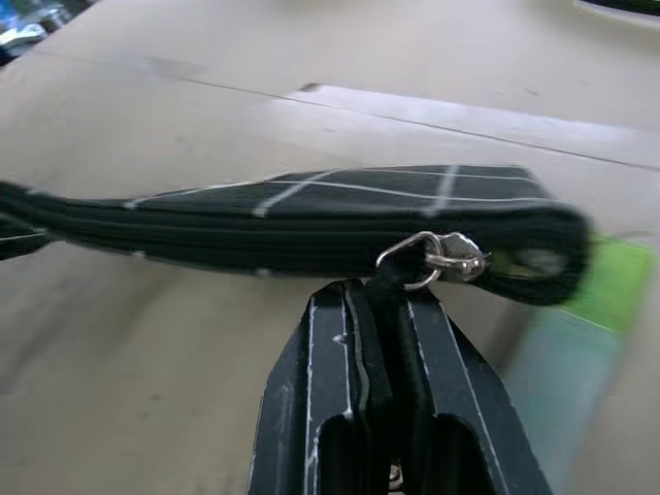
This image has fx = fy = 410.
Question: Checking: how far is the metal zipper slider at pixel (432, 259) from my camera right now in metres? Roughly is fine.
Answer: roughly 0.08 meters

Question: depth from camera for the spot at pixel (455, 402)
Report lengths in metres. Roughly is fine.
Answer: roughly 0.06 meters

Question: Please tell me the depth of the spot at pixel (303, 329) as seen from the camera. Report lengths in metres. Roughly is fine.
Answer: roughly 0.07 meters

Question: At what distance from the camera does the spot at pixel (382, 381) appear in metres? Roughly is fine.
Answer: roughly 0.06 meters

